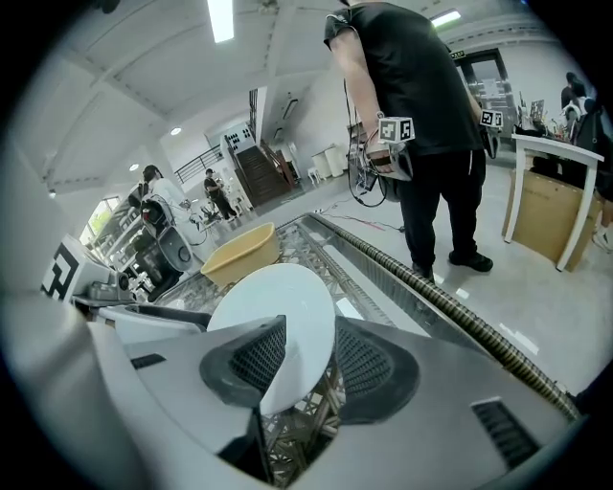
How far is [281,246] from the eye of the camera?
0.319 meters

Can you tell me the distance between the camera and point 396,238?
47.49 inches

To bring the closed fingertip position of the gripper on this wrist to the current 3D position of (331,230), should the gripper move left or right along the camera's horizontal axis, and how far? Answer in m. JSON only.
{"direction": "right", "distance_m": 0.051}

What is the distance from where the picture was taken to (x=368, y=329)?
0.248ft

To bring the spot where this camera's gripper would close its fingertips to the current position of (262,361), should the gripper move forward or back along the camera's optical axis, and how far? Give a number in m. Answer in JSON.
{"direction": "back", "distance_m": 0.036}

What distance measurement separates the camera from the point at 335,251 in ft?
0.757

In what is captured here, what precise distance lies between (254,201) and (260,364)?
186.64 inches

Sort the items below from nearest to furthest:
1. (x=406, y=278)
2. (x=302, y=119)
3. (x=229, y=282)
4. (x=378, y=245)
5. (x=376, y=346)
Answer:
(x=376, y=346)
(x=406, y=278)
(x=229, y=282)
(x=378, y=245)
(x=302, y=119)

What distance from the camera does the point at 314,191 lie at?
2.819m

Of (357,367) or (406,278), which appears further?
(406,278)

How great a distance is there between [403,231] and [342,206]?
122.5cm

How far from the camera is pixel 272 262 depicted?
0.257 metres

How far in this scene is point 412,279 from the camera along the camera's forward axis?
0.420 ft

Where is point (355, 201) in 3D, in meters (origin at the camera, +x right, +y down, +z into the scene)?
(0.750, -0.730, 2.247)

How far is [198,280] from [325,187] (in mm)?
2894

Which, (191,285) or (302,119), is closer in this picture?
(191,285)

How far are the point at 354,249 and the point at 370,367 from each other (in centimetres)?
16.1

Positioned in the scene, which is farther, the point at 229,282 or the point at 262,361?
the point at 229,282

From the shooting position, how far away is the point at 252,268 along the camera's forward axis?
9.81 inches

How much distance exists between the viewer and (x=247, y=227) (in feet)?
8.784

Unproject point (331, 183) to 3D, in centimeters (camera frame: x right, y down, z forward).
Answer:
(46.0, -131.3, 285.9)

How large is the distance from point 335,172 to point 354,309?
3733mm

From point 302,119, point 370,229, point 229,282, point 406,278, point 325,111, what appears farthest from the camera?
point 302,119

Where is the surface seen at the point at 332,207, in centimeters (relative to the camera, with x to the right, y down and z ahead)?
(38.9, -65.9, 238.4)

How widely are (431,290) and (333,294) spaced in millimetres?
106

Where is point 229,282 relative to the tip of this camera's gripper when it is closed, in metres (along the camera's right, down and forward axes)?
(-0.151, 0.019, 0.152)

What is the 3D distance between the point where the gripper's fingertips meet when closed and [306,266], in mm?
127
